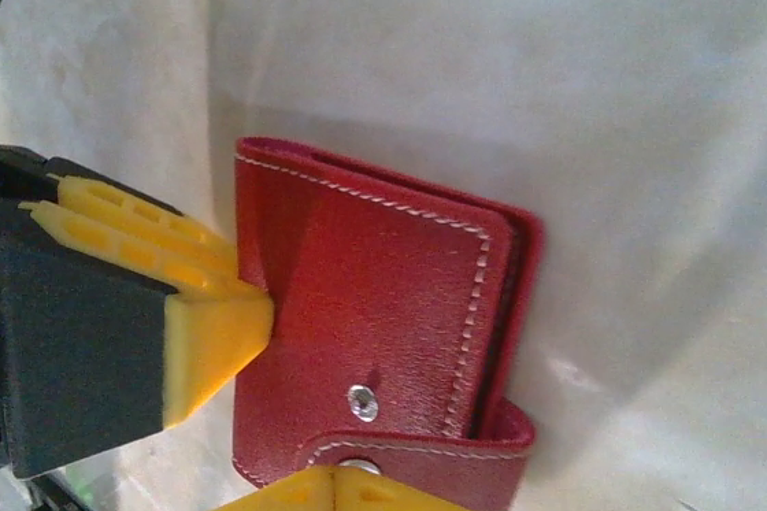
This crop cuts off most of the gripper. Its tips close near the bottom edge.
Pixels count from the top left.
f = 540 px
To aim directly at the wallet, the end effector must shift, in its own camera frame, up.
The camera is separated from the wallet by 11 cm.
